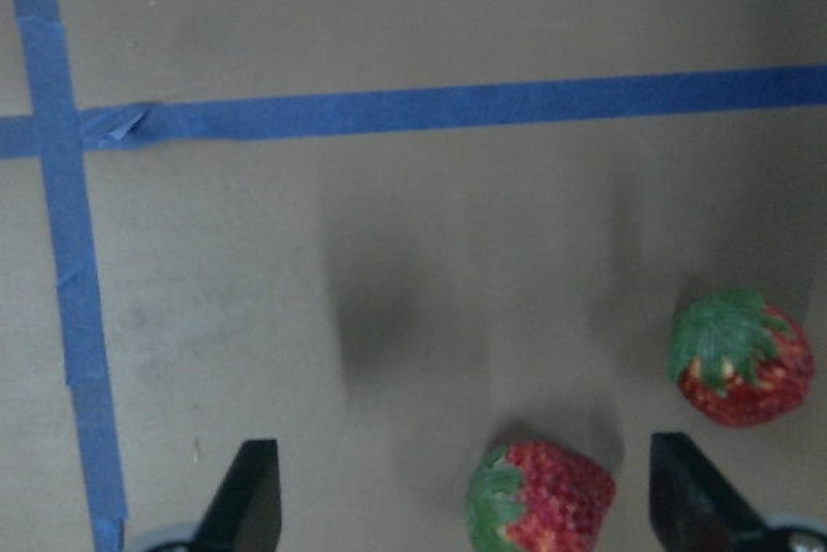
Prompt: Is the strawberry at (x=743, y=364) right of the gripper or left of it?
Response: right

